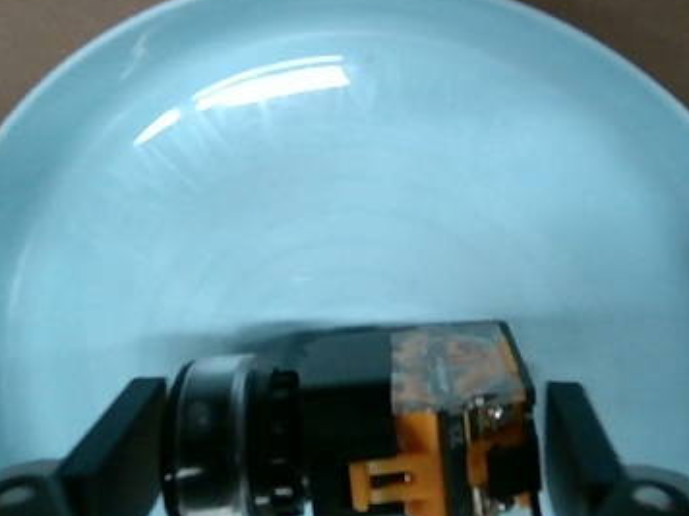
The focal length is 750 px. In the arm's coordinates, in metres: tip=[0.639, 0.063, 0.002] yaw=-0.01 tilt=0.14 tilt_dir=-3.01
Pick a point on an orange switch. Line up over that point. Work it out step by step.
Orange switch: at (357, 453)
Going straight down, the gripper lands at: (355, 432)
Gap right in the picture ~ 0.007 m
Gap up in the picture ~ 0.013 m (as if seen from straight overhead; perspective puts the point's pixel below the landing spot)
Picture right, in the arm's axes = (cos(yaw), sin(yaw)) = (cos(-0.01), sin(-0.01)) = (1.000, -0.010)
Picture up, in the arm's axes = (-sin(yaw), cos(yaw)) = (0.010, 1.000)
Move = gap right * picture right + gap up * picture up = 0.007 * (1.000, -0.010) + 0.013 * (0.010, 1.000) = (0.007, 0.013) m
New position = tip + move = (0.639, 0.063) + (0.007, 0.013) = (0.646, 0.076) m
Distance to move = sqrt(0.007**2 + 0.013**2) = 0.015 m
Already lined up (within 0.02 m)? 0.015 < 0.02, so yes
